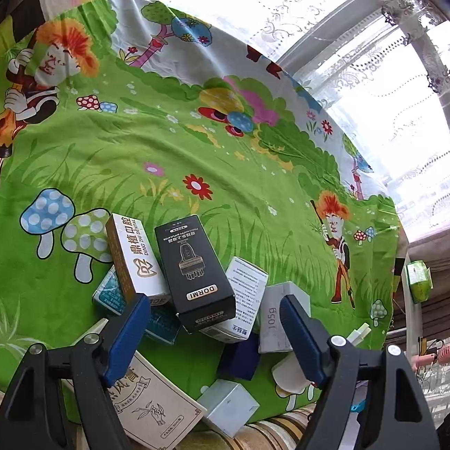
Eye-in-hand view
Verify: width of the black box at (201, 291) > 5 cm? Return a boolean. False
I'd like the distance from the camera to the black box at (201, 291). 129 mm.
